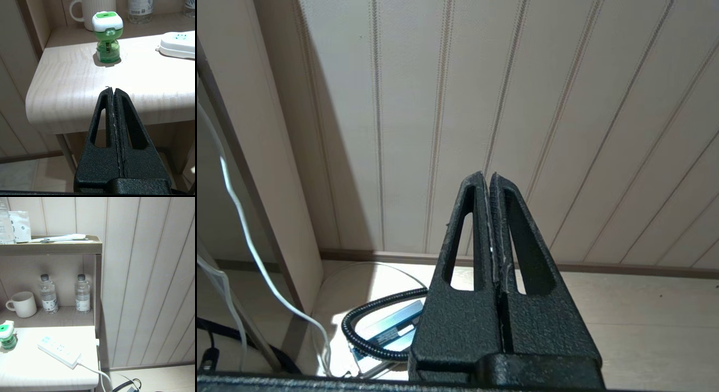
Camera distance of point (409, 118)? (in inches)
Answer:
31.0 inches
Estimate how far from the lens point (299, 331) is. (in inches)
Answer:
41.3 inches
Give the depth of point (455, 19) relative to the camera. (in inches)
Answer:
24.9 inches
Verify: point (556, 190) has smaller depth from the camera than point (709, 253).
Answer:
yes
For this image, determine the depth of point (406, 308). (in inches)
Answer:
42.3 inches
For this image, is point (391, 256) less than 85 inches away from the camera?
Answer:
yes
Kindly provide the distance between point (299, 331) and point (455, 19). (in inches)
Answer:
37.6 inches
